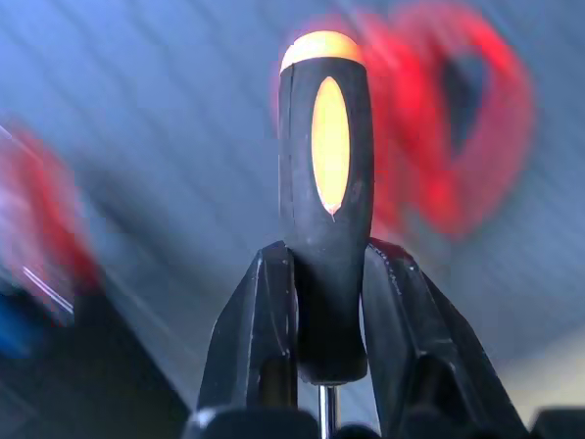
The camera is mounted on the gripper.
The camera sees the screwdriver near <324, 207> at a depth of 0.089 metres.
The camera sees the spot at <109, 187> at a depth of 0.197 metres.
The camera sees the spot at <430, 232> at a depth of 0.217 metres.
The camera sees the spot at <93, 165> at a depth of 0.191 metres.
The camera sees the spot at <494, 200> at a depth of 0.211 metres.
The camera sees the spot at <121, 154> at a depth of 0.189 metres.
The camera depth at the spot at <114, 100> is 0.178 metres.
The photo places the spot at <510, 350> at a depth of 0.263 metres.
